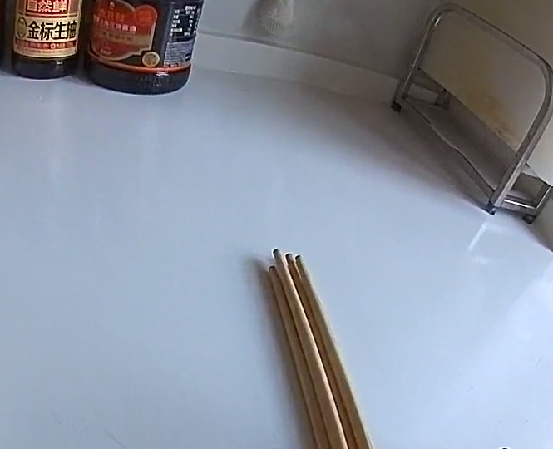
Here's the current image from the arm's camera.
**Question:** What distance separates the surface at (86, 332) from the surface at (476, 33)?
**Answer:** approx. 52.0 centimeters

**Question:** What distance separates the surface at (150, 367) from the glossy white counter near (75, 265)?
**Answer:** approx. 7.5 centimeters

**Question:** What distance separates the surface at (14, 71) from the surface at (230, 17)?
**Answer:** approx. 23.7 centimeters

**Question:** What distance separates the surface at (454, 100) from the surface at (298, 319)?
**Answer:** approx. 51.2 centimeters

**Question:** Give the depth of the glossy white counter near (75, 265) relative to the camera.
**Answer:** approx. 25.3 centimeters

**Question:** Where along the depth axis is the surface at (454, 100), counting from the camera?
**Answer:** approx. 65.7 centimeters

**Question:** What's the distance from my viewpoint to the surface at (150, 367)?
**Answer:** approx. 21.7 centimeters

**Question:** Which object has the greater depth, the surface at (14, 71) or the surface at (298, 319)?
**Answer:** the surface at (14, 71)

